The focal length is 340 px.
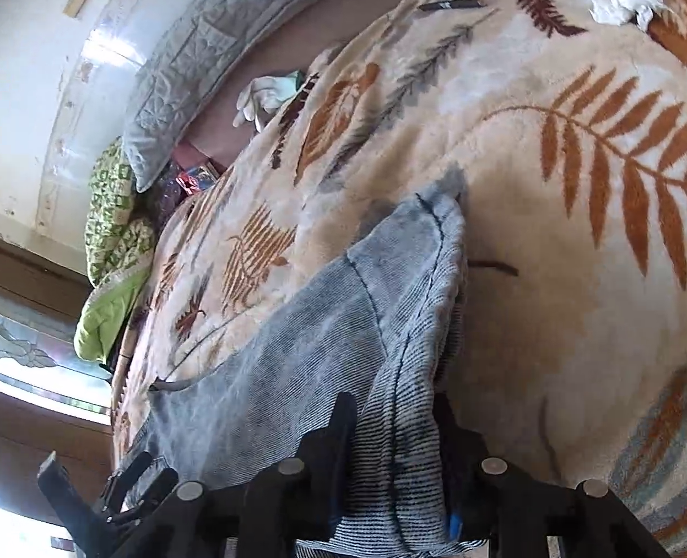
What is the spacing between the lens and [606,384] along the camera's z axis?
94mm

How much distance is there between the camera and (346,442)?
91 mm

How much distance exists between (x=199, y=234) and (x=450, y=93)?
0.502 meters

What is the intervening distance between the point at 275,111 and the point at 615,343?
0.647m

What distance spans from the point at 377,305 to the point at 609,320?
0.110 meters

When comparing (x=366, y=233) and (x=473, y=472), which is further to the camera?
(x=366, y=233)

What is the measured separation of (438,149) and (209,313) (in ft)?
1.040

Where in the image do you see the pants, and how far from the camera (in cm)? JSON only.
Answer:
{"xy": [326, 355], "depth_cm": 18.3}

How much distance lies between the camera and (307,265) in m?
0.226

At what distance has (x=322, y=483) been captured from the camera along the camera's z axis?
0.241 ft

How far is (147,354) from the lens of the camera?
0.578 metres

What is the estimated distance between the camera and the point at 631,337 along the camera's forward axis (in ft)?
0.304

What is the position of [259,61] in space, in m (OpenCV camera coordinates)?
(-0.168, -0.406, 0.523)

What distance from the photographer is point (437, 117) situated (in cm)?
23.0

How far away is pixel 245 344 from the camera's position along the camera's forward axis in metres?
0.268

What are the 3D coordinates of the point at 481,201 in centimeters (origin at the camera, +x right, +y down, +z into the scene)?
(7.4, -4.4, 17.1)

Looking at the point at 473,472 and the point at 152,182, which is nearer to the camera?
the point at 473,472

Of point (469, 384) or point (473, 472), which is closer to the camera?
point (473, 472)
